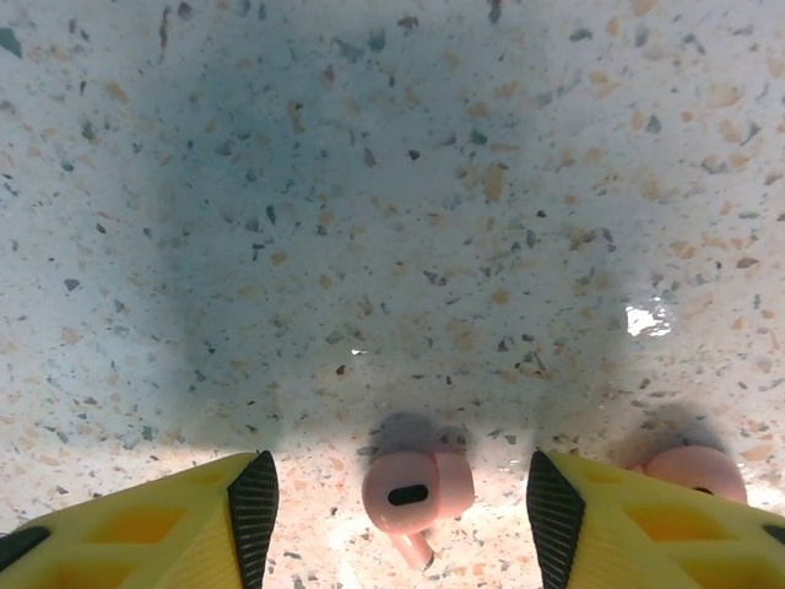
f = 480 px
how much left or right till im lined up with the pink earbud @ (412, 490)
right by 0.2 centimeters
Distance of the pink earbud @ (412, 490) from the lens?
8.8 centimeters
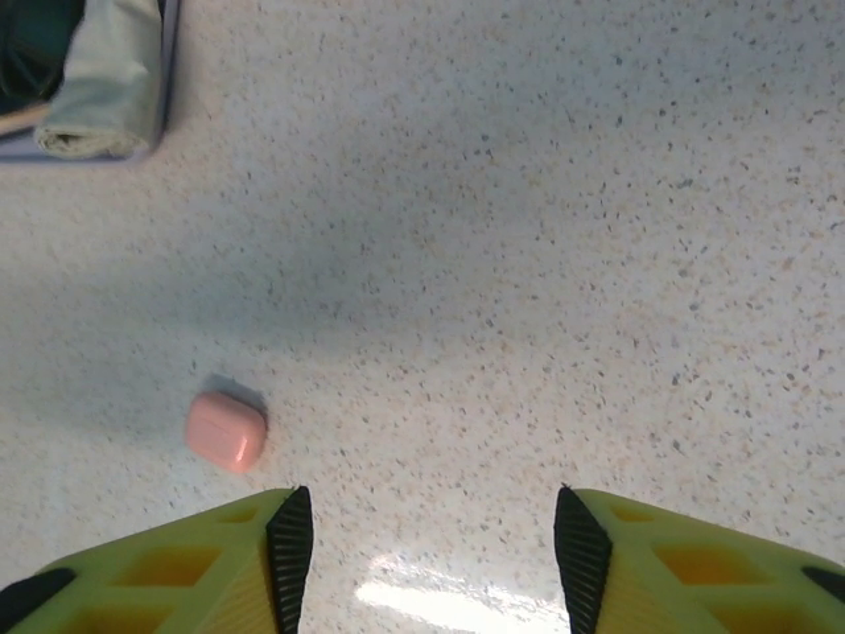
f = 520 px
how much left or right till im lined up with the salmon-pink charging case @ (225, 429)
left by 13.2 centimeters
Distance of the salmon-pink charging case @ (225, 429) from the lens?
33.4 centimeters
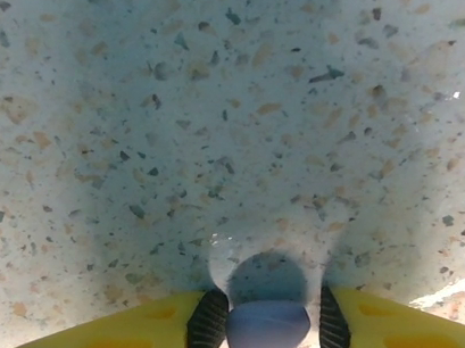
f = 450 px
Distance of the lilac earbud @ (265, 330) from the lens?
8.3 centimeters
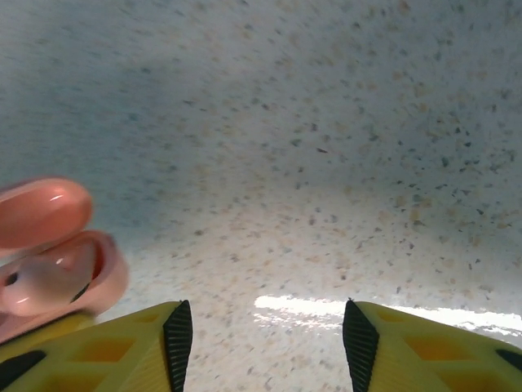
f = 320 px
Distance of the salmon-pink earbud @ (51, 281) from the lens?
8.9 centimeters
